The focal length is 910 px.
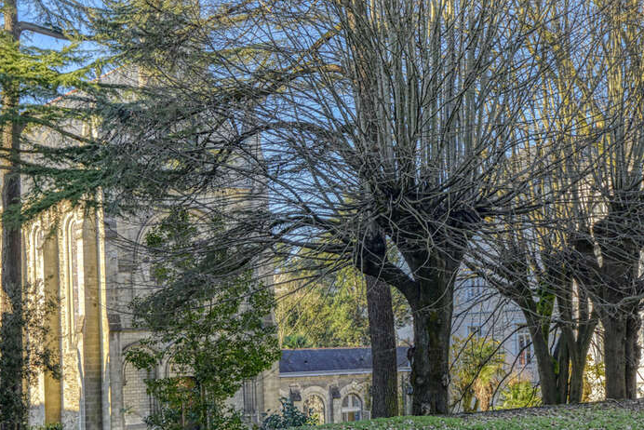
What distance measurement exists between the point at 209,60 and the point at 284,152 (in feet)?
6.55

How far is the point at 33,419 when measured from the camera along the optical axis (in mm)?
31712

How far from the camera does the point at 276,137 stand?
14.3m

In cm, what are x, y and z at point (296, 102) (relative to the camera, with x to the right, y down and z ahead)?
(-40, -174, 1411)

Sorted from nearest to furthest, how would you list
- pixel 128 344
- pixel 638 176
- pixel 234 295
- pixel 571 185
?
pixel 571 185 → pixel 638 176 → pixel 234 295 → pixel 128 344

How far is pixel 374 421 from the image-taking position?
45.5 ft

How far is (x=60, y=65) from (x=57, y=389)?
15022mm

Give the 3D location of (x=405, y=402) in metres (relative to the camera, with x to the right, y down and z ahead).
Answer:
(3.31, 7.44, 35.85)

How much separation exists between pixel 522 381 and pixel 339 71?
18.5m

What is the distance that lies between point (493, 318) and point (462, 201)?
625cm

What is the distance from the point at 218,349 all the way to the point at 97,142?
17.0ft

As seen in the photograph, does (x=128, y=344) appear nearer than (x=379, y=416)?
No

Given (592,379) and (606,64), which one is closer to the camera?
(606,64)

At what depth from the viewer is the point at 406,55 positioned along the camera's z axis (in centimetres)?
1323

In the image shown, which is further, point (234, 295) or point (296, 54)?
point (234, 295)

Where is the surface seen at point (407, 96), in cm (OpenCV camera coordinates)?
(125, -173, 1327)

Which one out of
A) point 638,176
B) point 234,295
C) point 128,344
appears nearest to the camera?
point 638,176

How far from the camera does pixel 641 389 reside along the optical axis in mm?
32671

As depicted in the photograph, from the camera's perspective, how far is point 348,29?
13653mm

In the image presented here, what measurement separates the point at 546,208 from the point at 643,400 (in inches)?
197

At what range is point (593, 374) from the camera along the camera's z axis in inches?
1107

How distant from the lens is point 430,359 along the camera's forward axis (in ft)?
48.7

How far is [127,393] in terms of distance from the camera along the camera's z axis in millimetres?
28658
